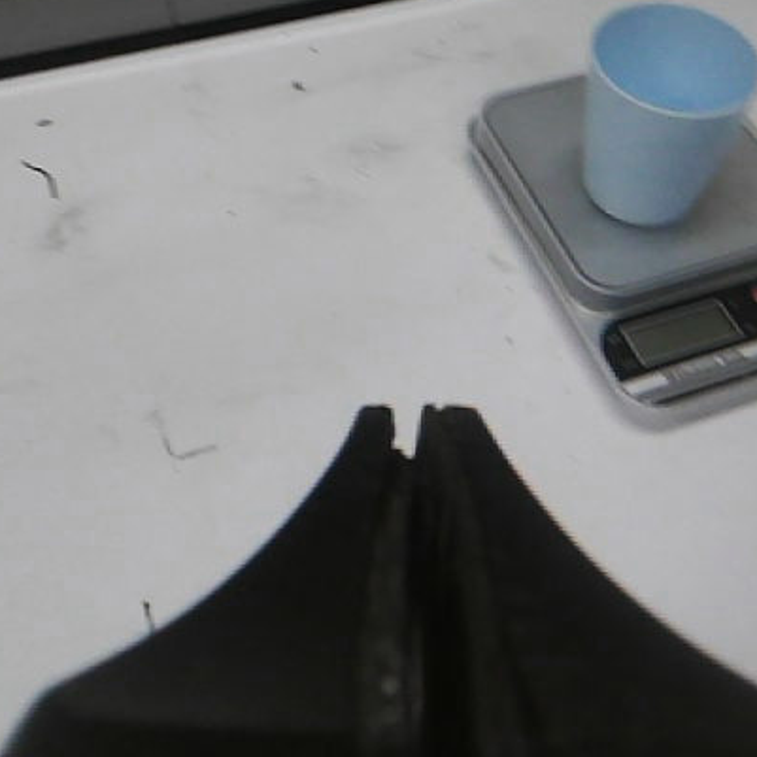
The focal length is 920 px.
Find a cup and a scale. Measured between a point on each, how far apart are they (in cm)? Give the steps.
Cup: pixel (672, 82), depth ≈ 45.0 cm
Scale: pixel (693, 308), depth ≈ 44.4 cm
Gap in the image plane ≈ 11.0 cm
Depth gap = 45.0 − 44.4 = 0.6 cm
Distance = √(gap in the image plane² + depth gap²) = √(11.0² + 0.6²) = 11.0 cm
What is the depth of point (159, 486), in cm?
39.6
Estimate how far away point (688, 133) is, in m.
0.39
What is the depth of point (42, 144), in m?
0.52
